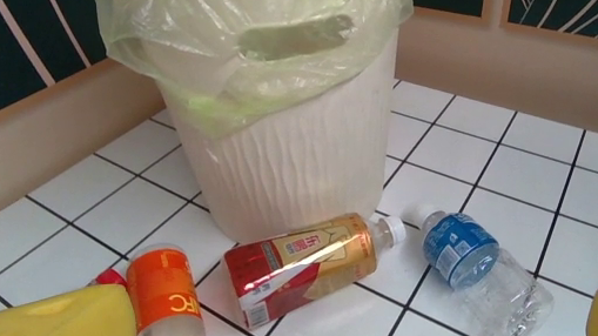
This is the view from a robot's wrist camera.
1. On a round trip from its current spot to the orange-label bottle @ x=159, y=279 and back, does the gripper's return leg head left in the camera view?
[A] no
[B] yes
A
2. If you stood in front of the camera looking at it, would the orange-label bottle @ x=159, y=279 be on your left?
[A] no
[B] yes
A
